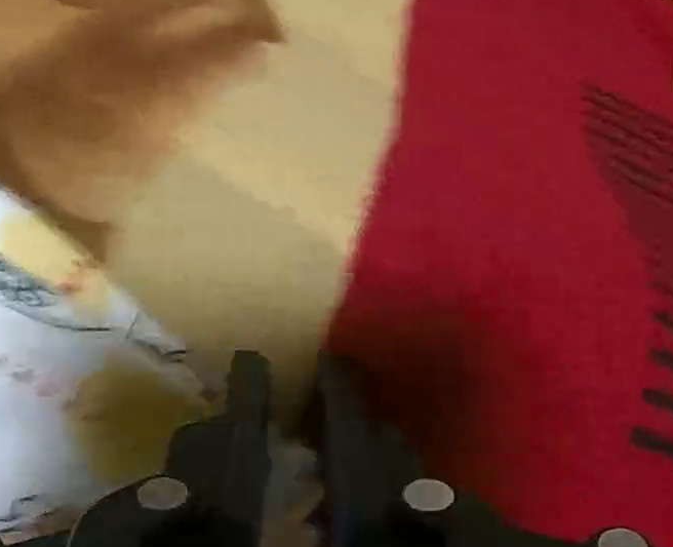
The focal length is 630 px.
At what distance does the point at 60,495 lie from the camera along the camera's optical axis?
0.347 feet

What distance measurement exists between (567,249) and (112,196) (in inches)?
3.85

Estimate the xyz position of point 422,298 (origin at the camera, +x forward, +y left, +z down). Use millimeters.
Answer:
(122, -17, 5)

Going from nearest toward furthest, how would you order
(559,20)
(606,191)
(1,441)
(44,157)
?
(1,441), (44,157), (606,191), (559,20)

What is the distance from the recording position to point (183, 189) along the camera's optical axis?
4.88 inches

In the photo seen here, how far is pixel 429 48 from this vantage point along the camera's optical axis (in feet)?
0.670

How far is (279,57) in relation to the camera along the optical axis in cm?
14.3

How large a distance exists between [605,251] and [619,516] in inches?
2.30

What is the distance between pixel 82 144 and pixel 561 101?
0.522 feet

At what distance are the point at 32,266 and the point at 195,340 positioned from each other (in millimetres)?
37

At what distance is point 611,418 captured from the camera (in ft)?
0.396

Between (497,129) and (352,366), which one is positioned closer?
(352,366)

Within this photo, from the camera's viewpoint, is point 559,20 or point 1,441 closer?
point 1,441

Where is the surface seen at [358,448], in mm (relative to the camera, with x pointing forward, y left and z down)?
(92, -4, 26)

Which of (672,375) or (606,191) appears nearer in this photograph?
(672,375)

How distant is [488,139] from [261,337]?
7.8cm

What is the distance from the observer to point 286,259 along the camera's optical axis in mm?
123

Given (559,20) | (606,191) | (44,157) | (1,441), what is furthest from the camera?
(559,20)

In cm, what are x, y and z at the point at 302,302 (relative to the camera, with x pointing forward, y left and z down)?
(12.4, 0.7, 0.6)

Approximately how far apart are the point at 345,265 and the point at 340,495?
5.1cm

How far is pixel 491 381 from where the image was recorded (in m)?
0.121

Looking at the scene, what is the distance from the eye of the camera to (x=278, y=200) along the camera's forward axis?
0.123 metres

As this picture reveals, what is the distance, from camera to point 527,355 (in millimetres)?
122
